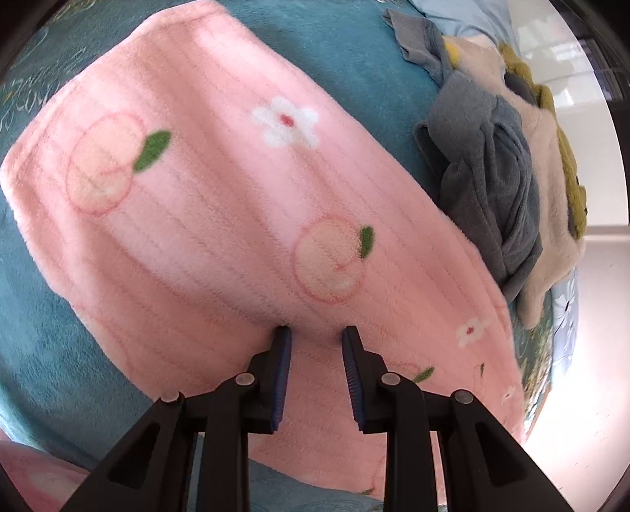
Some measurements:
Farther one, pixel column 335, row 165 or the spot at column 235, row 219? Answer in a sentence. That would be pixel column 335, row 165.
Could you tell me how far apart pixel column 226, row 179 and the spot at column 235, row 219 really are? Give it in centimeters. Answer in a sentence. That's roughly 2.0 centimetres.
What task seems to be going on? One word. Folding
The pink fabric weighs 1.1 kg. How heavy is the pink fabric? The pink fabric weighs 1.1 kg.
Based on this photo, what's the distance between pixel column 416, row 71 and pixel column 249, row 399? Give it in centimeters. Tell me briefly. Approximately 32.8 centimetres.
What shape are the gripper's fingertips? They are narrow and taper toward the tip.
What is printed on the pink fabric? It has peach-like fruits with green leaves and white flowers.
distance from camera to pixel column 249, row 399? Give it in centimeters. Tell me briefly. Maybe 6.8 centimetres.
